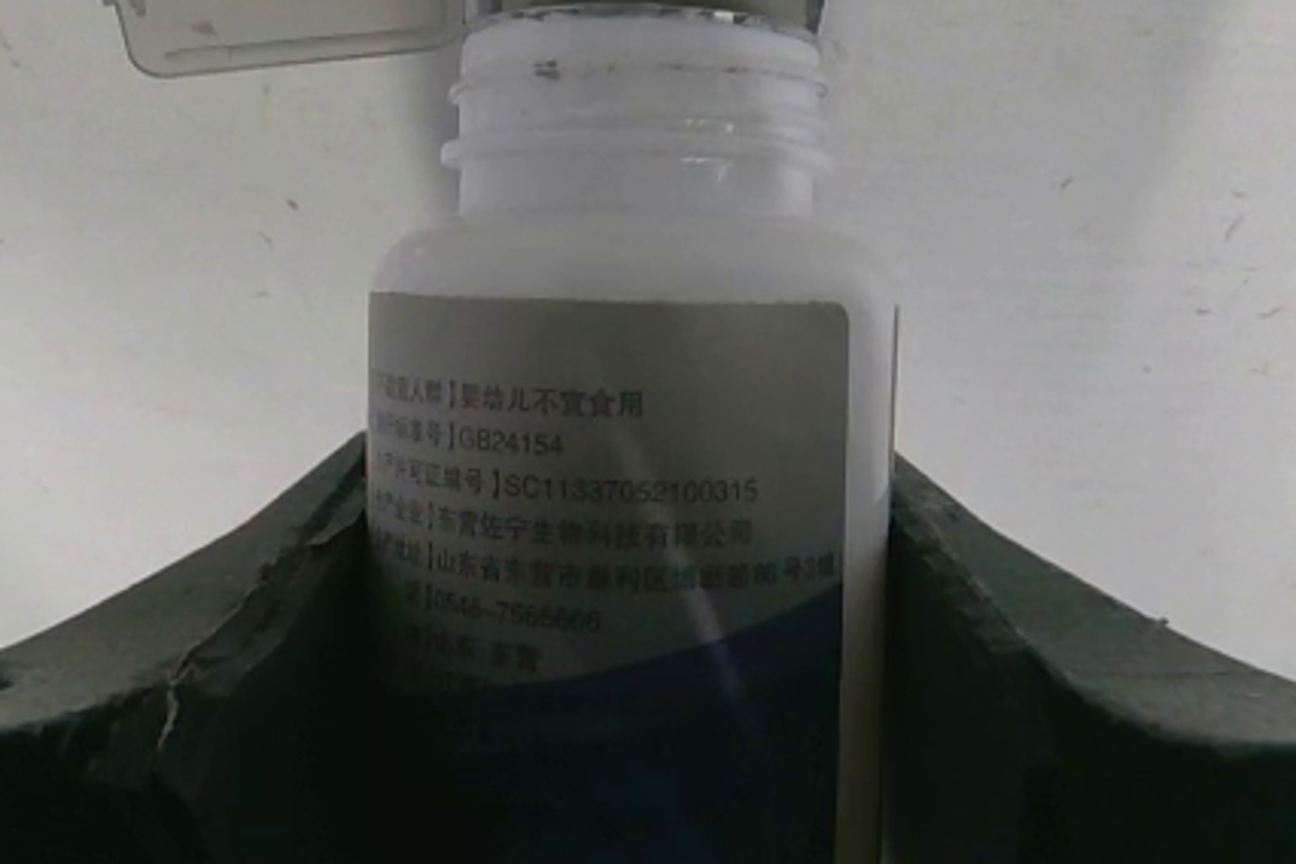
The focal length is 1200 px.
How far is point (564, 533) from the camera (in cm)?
9.5
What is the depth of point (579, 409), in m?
0.10
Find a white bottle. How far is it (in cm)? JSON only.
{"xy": [637, 366], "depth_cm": 9.4}
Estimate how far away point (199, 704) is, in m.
0.07
